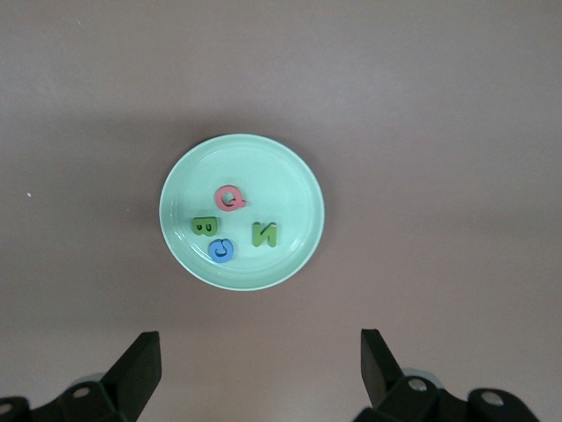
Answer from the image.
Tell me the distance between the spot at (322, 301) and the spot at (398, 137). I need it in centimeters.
About 24.0 centimetres.

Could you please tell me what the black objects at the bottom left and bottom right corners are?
They appear to be the fingers of the robot's gripper.

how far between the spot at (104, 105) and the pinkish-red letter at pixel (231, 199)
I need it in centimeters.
About 18.2 centimetres.

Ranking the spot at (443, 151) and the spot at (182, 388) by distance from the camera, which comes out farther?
The spot at (182, 388).

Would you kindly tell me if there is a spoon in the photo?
No, there is no spoon in the photo.

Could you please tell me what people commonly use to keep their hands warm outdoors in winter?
Gloves or mittens.

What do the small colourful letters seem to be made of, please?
They seem to be made of plastic or foam.

